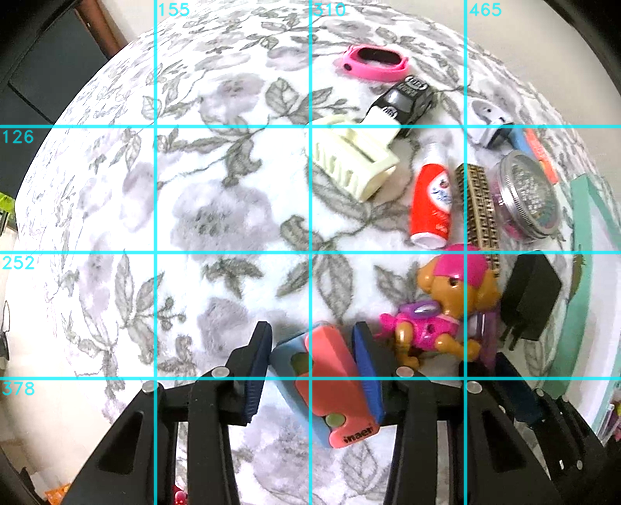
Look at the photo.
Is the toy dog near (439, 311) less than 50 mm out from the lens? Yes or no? no
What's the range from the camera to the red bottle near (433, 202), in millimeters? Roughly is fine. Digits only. 122
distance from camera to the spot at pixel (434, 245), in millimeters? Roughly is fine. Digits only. 130
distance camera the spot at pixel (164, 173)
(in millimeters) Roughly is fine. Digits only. 152
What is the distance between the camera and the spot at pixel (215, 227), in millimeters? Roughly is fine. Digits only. 143
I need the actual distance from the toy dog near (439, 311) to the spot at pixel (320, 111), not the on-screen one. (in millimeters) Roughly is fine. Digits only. 161
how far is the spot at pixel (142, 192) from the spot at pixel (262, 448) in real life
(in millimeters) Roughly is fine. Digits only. 206
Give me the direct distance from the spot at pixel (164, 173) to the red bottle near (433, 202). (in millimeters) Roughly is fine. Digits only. 191
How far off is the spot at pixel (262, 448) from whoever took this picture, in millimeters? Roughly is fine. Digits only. 119
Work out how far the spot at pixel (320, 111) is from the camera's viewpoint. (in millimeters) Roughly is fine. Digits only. 156
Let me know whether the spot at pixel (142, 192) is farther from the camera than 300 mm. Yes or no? no
